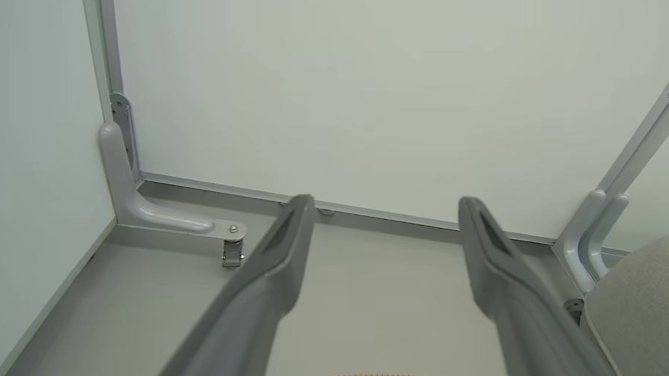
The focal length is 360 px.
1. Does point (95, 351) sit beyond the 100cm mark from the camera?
No.
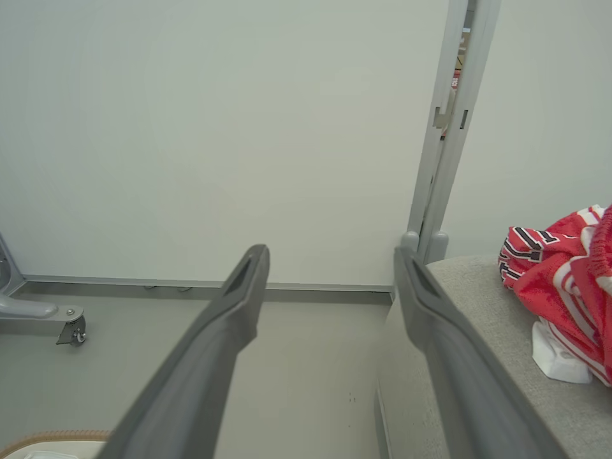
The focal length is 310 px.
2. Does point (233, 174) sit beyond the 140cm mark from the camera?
No.
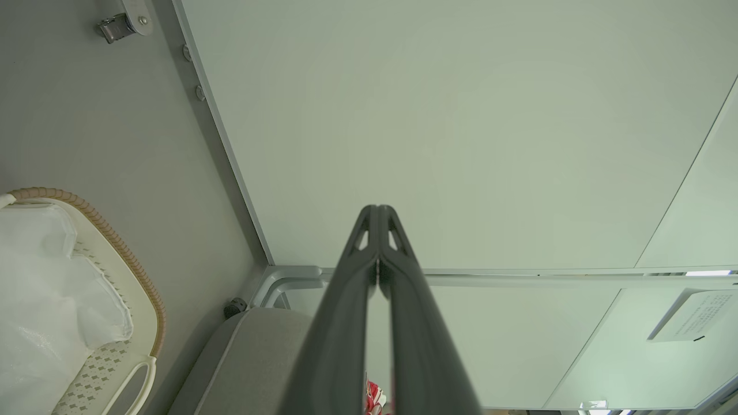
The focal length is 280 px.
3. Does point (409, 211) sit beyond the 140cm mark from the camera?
No.
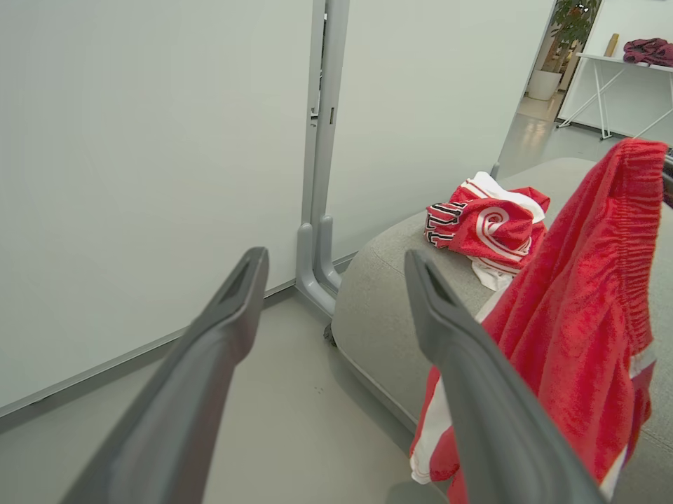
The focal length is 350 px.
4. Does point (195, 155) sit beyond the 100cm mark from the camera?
No.
